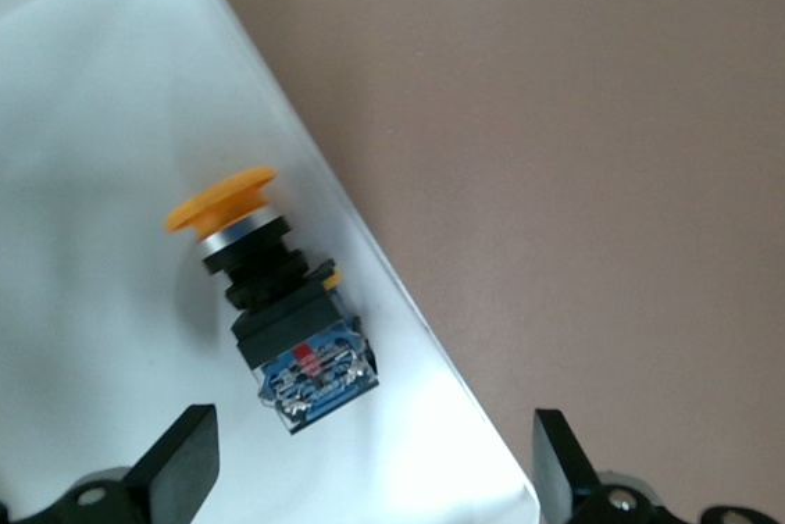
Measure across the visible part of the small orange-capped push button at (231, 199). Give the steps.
True size ≈ 4.0 cm
Edges: (174, 231), (276, 175)
Apparent size = √((276 − 174)² + (231 − 175)²) = 116 px
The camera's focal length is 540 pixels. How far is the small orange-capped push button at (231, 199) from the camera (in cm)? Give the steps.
Depth = focal length × true size ÷ apparent size = 540 × 4.0 ÷ 116 = 18.6 cm
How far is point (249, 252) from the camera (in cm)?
18.5
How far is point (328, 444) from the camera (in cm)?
23.2
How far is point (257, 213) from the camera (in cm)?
18.8
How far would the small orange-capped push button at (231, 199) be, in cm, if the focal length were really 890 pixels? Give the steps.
Depth = focal length × true size ÷ apparent size = 890 × 4.0 ÷ 116 = 30.7 cm
